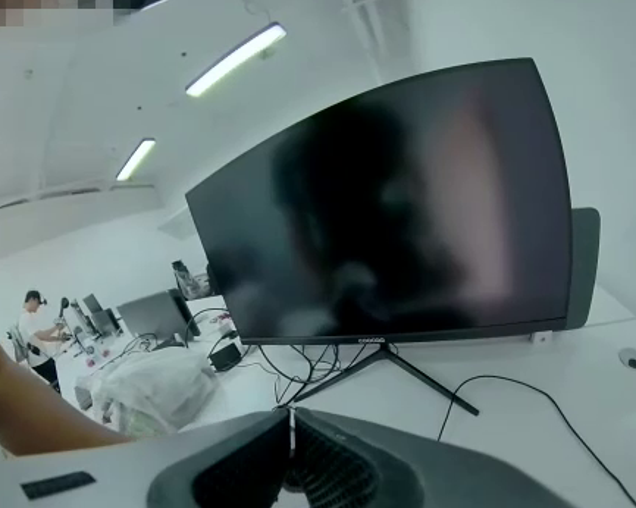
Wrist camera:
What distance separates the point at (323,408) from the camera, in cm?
34 cm
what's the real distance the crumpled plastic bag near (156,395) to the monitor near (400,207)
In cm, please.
56 cm
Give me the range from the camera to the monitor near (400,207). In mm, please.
292 mm
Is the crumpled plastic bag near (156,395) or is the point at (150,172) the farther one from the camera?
the point at (150,172)
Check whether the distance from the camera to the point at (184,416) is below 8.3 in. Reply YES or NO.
NO
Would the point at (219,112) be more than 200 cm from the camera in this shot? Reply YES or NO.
YES
